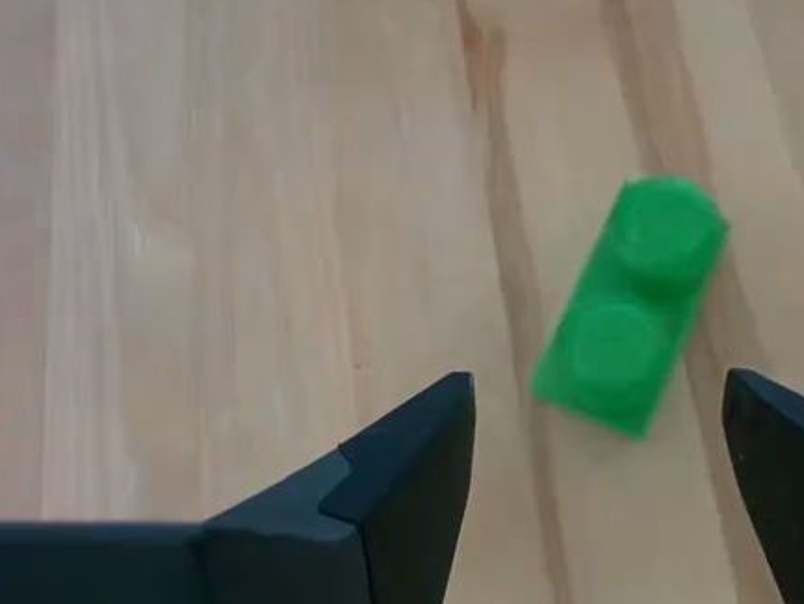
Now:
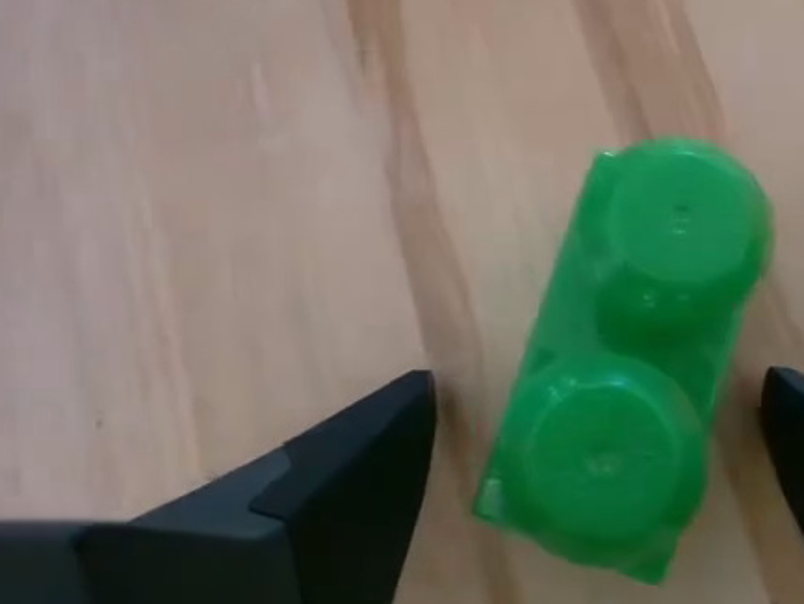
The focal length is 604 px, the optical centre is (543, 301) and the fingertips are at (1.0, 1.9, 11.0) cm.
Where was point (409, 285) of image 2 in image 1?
[497, 264]
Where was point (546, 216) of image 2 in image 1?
[590, 217]
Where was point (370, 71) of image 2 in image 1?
[478, 112]
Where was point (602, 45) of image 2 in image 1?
[638, 117]
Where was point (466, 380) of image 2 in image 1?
[529, 328]
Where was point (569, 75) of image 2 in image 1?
[613, 130]
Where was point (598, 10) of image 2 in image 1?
[637, 90]
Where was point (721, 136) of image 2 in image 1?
[709, 179]
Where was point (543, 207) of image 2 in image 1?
[588, 211]
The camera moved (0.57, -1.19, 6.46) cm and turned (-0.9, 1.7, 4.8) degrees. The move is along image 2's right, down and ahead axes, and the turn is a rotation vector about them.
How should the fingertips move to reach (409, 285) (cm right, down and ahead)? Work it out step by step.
Match in image 1: (497, 264)
Lens distortion: small
With the camera's turn undone = (497, 264) rotated by (0.9, -1.7, -4.8) degrees = (476, 259)
Disparity in x = 476 - 409 = 67 px
Pixels from centre = 476 - 543 = -67 px
Depth = (focal length · move right - pixels from centre · move ahead) / disparity = (604 · 0.57 - (-67) · 6.46) / 67 = (344.28 - (-432.82)) / 67 = 777.1 / 67 = 11.6 cm
Right of the camera = (x - centre x) · depth / focal length = (409 - 543) · 11.6 / 604 = -2.6 cm
Down from the camera = (y - centre y) · depth / focal length = (285 - 301) · 11.6 / 604 = -0.3 cm
From the fingertips = (right, down, depth) - fingertips = (-2.6, -0.3, 11.6) - (1.0, 1.9, 11.0) = (-3.6, -2.2, 0.6) cm
Would the fingertips close on that exact spot? no
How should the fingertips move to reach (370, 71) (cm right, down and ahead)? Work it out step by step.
Match in image 1: (478, 112)
Lens distortion: small
With the camera's turn undone = (478, 112) rotated by (0.9, -1.7, -4.8) degrees = (443, 108)
Disparity in x = 443 - 370 = 73 px
Pixels from centre = 443 - 543 = -100 px
Depth = (focal length · move right - pixels from centre · move ahead) / disparity = (604 · 0.57 - (-100) · 6.46) / 73 = (344.28 - (-646)) / 73 = 990.28 / 73 = 13.6 cm
Right of the camera = (x - centre x) · depth / focal length = (370 - 543) · 13.6 / 604 = -3.9 cm
Down from the camera = (y - centre y) · depth / focal length = (71 - 301) · 13.6 / 604 = -5.2 cm
From the fingertips = (right, down, depth) - fingertips = (-3.9, -5.2, 13.6) - (1.0, 1.9, 11.0) = (-4.9, -7.1, 2.6) cm
Would the fingertips close on that exact spot? no
